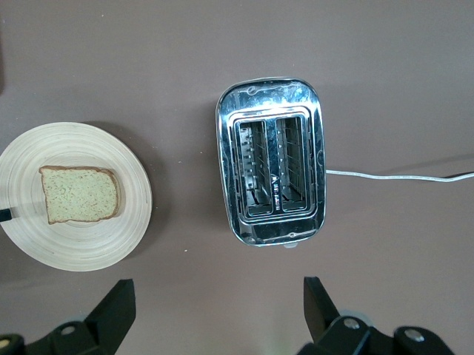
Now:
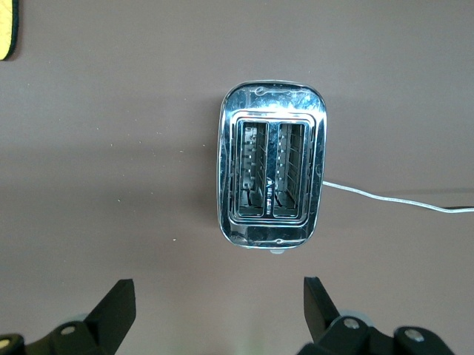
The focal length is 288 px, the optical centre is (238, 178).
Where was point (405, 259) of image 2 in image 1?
[414, 234]
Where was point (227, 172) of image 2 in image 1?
[230, 175]
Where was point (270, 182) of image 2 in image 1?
[275, 178]
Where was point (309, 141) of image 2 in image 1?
[307, 132]
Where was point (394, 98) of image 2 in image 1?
[380, 78]
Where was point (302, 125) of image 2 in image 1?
[297, 117]
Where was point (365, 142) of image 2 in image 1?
[358, 125]
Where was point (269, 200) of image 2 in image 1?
[276, 196]
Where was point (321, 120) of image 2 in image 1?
[316, 110]
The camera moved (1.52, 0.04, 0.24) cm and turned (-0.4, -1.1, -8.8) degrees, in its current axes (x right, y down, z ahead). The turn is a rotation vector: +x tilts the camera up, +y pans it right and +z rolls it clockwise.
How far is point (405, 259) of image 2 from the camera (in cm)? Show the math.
In image 1: (414, 234)
Lens distortion: small
With the camera's turn undone = (414, 234) rotated by (0.4, 1.1, 8.8) degrees = (411, 260)
Parallax in x = 411 − 405 = 6 px, too small to triangulate
Depth by eye ≈ 64.2 cm
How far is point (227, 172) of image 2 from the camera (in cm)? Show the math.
In image 1: (230, 175)
Lens distortion: small
With the camera's turn undone = (230, 175) rotated by (0.4, 1.1, 8.8) degrees = (236, 172)
Parallax in x = 236 − 227 = 9 px, too small to triangulate
Depth by eye ≈ 41.8 cm
